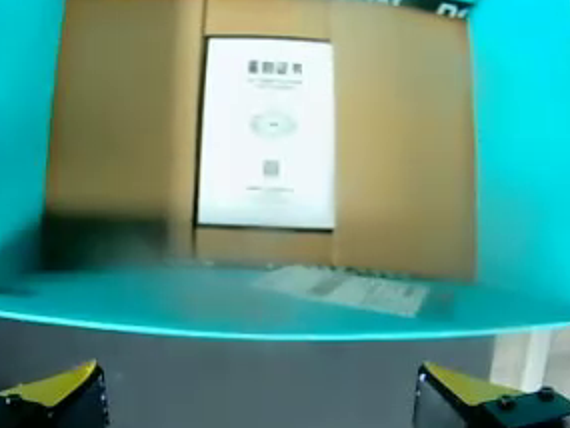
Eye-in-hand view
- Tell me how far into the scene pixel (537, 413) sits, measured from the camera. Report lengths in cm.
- 7.1 cm
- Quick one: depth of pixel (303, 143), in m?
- 0.349 m
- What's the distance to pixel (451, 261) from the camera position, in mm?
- 347 mm
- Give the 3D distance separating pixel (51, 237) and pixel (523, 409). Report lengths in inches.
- 14.3 in
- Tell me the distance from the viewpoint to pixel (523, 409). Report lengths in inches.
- 2.9 in
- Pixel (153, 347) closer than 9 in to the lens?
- no
